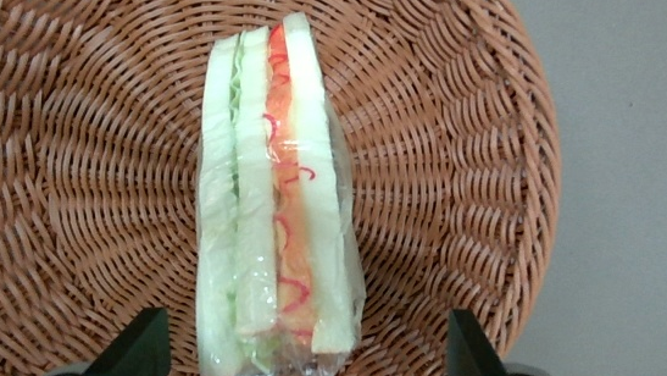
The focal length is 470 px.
Is the sandwich at (272, 220) left or right of the robot hand?
Answer: Left.
Do I correct left or right to get aligned with the basket at (466, 50)?
Answer: Right for the basket at (466, 50).
Does the TCP fall short of the basket at (466, 50) after 95 millimetres along its heading? (yes/no)
Answer: no
Quick one: in the hand's frame, is the sandwich at (272, 220) up or down from the tool line, and how far, in mm?
Answer: The sandwich at (272, 220) is 36 millimetres up.
